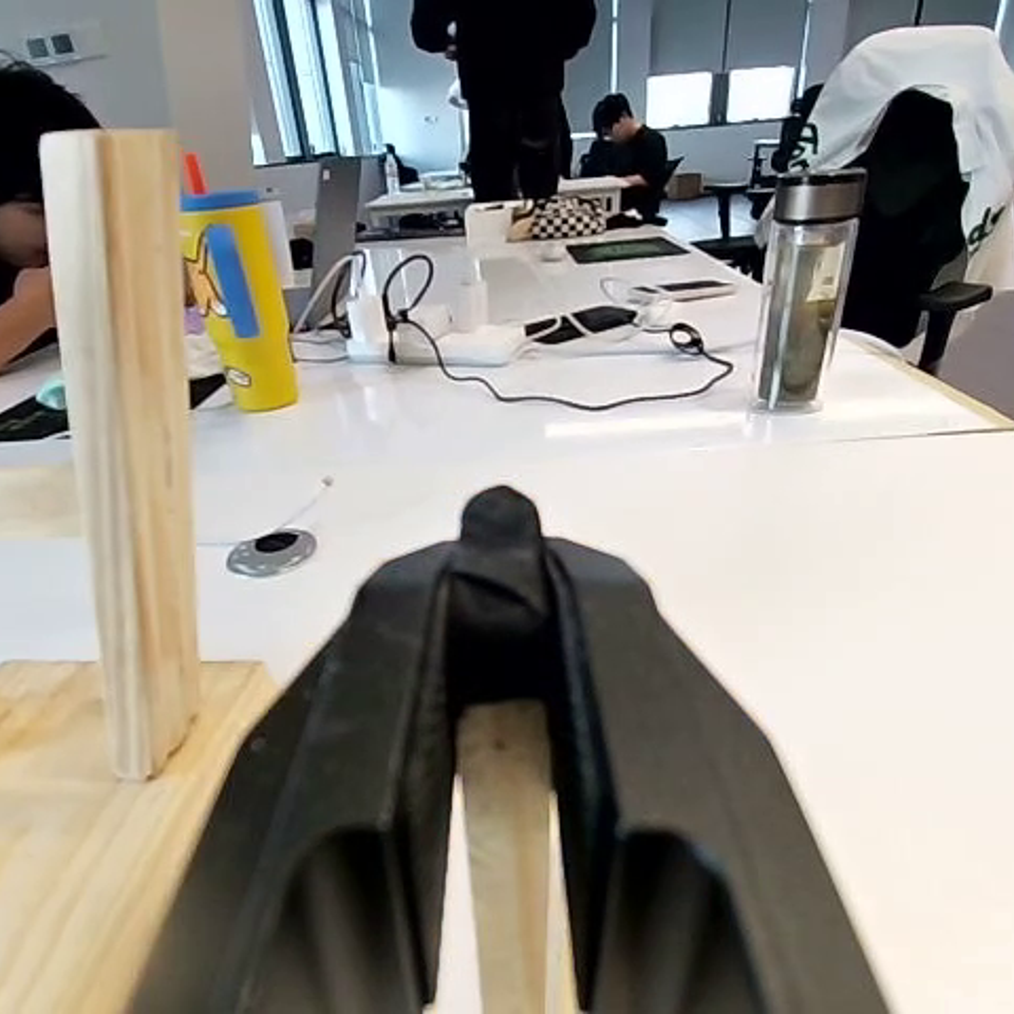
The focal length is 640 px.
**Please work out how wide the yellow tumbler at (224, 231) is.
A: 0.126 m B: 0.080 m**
B

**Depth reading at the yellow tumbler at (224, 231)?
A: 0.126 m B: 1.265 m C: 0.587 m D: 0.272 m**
C

